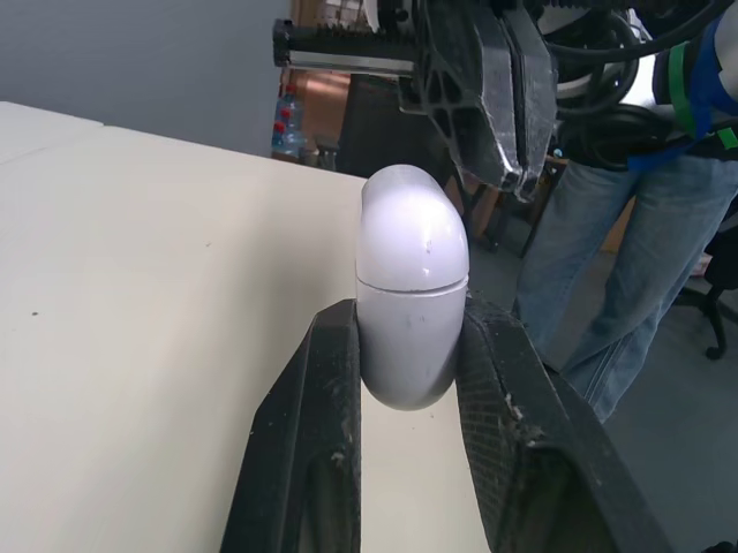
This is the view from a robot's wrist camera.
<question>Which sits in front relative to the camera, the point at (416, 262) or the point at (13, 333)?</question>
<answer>point at (416, 262)</answer>
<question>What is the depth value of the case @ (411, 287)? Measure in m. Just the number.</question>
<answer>0.076</answer>
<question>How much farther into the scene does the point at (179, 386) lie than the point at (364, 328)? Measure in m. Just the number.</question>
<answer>0.135</answer>
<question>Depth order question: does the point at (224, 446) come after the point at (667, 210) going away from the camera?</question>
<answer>no</answer>
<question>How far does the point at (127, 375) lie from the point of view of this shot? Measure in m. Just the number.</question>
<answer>0.214</answer>
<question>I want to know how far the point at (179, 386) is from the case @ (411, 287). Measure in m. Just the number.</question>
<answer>0.179</answer>
